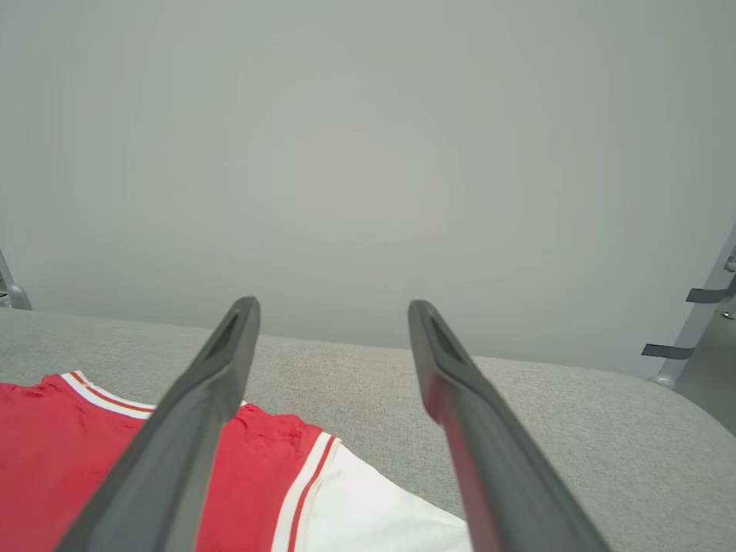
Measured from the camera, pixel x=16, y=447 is 9.4 in away.
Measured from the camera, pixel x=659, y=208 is 19.3 in away.
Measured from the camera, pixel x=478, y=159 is 19.1 in away.
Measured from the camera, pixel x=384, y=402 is 13.0 in away.
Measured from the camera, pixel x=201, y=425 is 2.9 in away.
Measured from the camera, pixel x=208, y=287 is 24.5 in away.
